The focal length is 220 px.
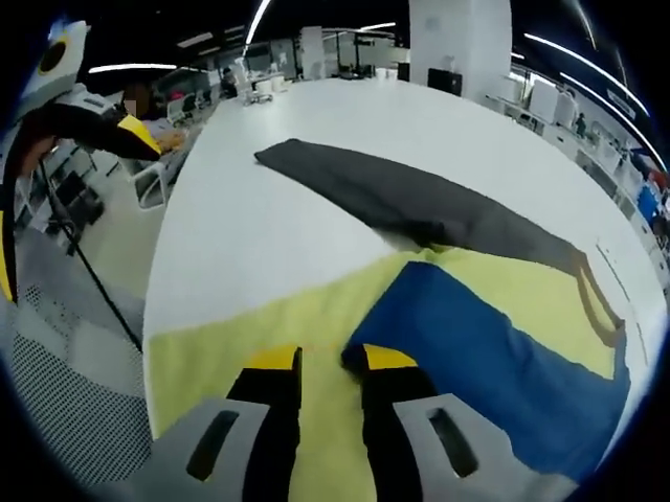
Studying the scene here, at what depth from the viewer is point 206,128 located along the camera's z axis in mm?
551

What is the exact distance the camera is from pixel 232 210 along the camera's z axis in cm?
22.7

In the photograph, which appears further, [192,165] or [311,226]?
[192,165]

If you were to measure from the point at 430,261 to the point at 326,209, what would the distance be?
0.109 metres

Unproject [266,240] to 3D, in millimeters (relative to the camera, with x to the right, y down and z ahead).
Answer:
(-57, -11, 191)

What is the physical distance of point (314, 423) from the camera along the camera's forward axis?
0.095 metres

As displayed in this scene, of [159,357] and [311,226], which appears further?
[311,226]

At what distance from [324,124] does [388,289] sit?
0.376 meters

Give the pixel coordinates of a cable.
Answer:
[97, 281]

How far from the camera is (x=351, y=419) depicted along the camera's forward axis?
3.74 inches

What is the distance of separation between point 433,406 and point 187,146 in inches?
51.60

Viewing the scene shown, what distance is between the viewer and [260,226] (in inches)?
8.06

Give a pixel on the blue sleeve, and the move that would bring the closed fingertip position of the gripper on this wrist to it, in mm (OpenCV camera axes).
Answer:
(492,356), offset (92, 11, -26)

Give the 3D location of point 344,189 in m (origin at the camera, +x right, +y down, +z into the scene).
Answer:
(0.016, -0.066, 0.229)

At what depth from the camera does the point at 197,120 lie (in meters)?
3.657

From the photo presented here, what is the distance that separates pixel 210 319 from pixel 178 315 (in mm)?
36

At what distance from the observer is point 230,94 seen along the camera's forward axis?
412.1cm

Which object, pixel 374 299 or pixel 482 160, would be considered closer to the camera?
pixel 374 299

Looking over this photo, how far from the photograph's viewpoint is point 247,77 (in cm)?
66.0
